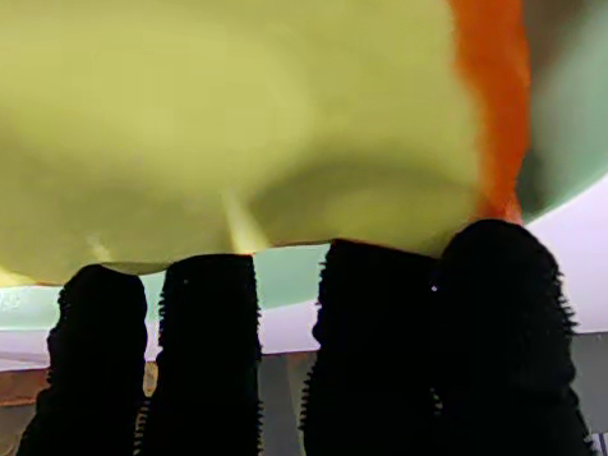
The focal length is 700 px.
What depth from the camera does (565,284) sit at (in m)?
0.286

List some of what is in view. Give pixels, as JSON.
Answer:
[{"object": "bread slice", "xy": [123, 59]}]

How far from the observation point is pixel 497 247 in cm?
10.5

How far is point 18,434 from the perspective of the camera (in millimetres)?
386

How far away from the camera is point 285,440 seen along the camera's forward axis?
1.269ft
